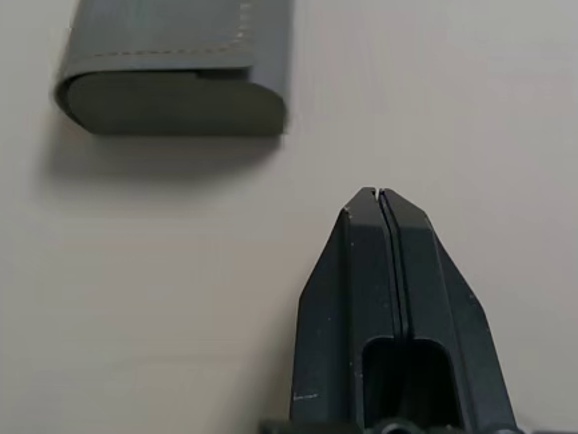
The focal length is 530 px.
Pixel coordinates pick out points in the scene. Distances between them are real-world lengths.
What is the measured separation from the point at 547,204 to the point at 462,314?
0.245 ft

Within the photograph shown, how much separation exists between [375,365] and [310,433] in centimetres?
2.4

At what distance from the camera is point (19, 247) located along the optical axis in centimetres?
14.2

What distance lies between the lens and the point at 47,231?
14.4 cm

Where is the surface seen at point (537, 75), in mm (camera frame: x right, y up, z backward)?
(80, 45, -160)

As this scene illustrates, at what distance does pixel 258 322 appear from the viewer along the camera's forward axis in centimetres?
13.3

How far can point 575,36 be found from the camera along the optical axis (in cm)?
16.6

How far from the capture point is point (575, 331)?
12.9cm

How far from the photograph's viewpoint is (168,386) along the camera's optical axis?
12.7cm

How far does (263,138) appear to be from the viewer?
15.4 centimetres

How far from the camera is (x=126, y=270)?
0.456ft

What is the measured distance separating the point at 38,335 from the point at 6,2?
11.5cm

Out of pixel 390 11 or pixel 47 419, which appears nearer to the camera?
pixel 47 419

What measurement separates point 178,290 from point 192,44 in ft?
0.204

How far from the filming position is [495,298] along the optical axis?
5.23 inches

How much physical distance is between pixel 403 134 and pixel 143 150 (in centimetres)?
7.6

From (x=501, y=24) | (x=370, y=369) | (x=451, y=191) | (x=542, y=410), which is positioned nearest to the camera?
(x=370, y=369)

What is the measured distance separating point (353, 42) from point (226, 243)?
0.259 ft

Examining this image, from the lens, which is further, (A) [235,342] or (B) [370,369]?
(A) [235,342]

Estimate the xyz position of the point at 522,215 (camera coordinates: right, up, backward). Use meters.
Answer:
(0.065, 0.000, -0.141)

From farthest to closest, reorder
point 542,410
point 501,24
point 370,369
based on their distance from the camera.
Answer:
point 501,24
point 542,410
point 370,369

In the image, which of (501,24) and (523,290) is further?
(501,24)

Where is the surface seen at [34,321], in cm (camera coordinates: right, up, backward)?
(-6.2, -2.5, -13.5)
